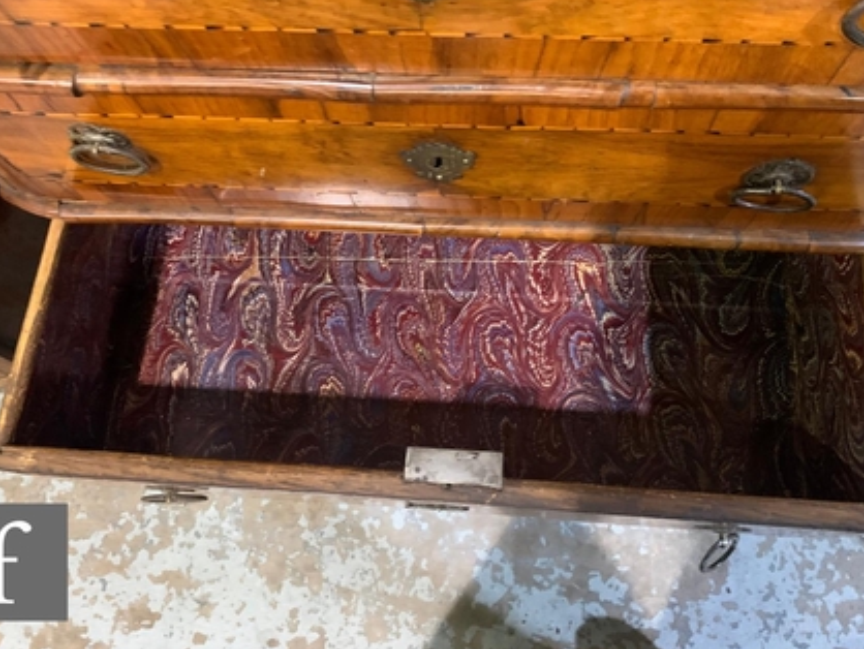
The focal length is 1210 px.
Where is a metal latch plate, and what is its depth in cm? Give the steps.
Position in the image: (455, 468)
Opposite edges: (404, 464), (503, 470)
Apparent size = √((503 - 404)² + (470 - 464)²) = 99 px
Actual size ≈ 8.5 cm
Distance from the camera = focal length · actual size / apparent size = 1210 · 8.5 / 99 = 103.9 cm
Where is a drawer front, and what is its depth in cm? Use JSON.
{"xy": [486, 172], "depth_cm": 102.5}
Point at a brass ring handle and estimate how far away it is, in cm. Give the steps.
Position in the image: (776, 187)
Opposite edges: (730, 195), (811, 180)
Apparent size = √((811 - 730)² + (195 - 180)²) = 82 px
Actual size ≈ 6.7 cm
Distance from the camera = focal length · actual size / apparent size = 1210 · 6.7 / 82 = 98.9 cm
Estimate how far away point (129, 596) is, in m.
1.381
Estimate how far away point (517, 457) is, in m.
1.326
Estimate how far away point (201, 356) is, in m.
1.396
